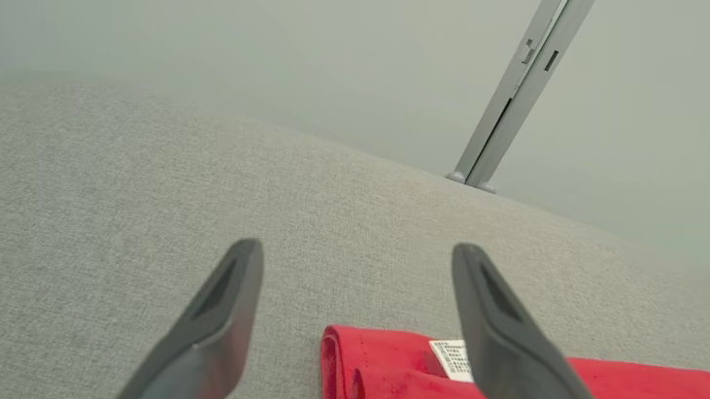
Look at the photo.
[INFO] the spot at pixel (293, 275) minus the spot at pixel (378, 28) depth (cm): -49.2
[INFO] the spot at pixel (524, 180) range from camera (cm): 93.5
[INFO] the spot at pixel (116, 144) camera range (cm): 37.0
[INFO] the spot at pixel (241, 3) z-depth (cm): 77.3
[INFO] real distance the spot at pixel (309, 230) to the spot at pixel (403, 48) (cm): 54.8
